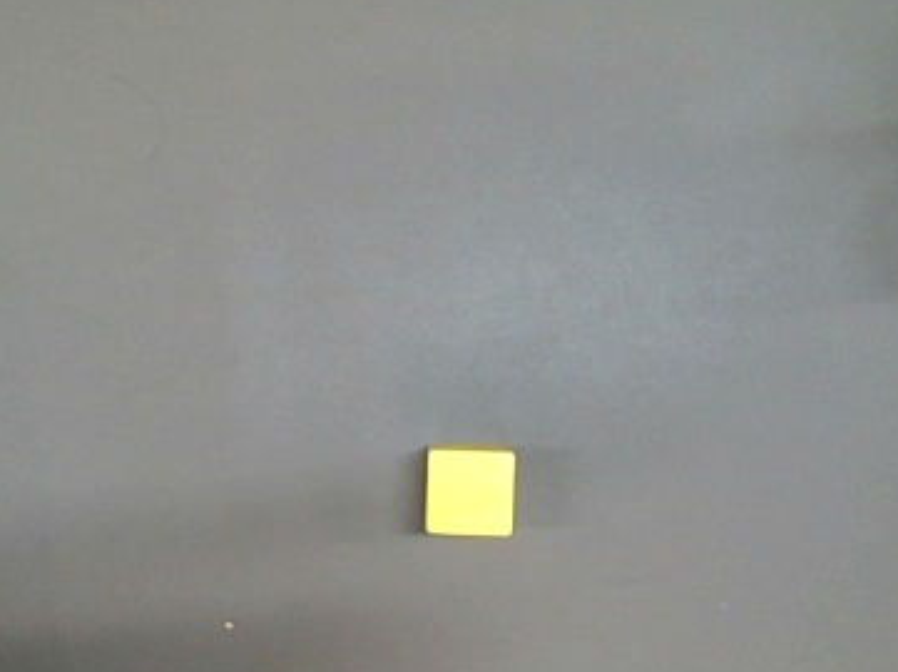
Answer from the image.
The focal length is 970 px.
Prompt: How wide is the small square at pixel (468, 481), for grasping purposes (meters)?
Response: 0.050 meters

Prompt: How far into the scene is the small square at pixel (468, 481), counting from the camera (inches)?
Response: 21.6 inches

